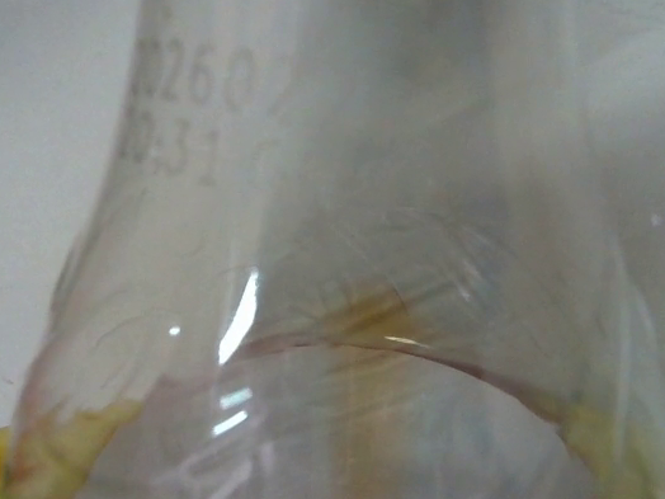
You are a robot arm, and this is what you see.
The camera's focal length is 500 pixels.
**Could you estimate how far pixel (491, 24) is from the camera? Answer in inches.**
approximately 2.8 in

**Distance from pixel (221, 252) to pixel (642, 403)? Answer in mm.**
approximately 78 mm

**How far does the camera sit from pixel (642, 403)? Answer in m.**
approximately 0.084 m

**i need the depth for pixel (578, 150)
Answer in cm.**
approximately 7.2 cm

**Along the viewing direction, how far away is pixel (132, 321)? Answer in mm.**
approximately 102 mm

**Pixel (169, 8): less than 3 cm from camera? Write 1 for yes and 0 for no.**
0

